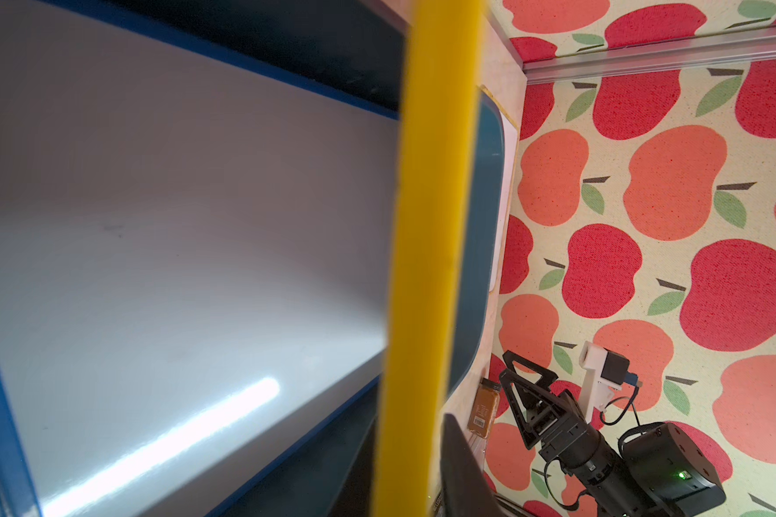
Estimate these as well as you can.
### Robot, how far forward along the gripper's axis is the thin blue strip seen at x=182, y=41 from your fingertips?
Around 6.4 cm forward.

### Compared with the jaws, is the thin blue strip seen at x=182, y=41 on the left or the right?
That's left.

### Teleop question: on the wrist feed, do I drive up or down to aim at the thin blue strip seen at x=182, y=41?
Looks like up.

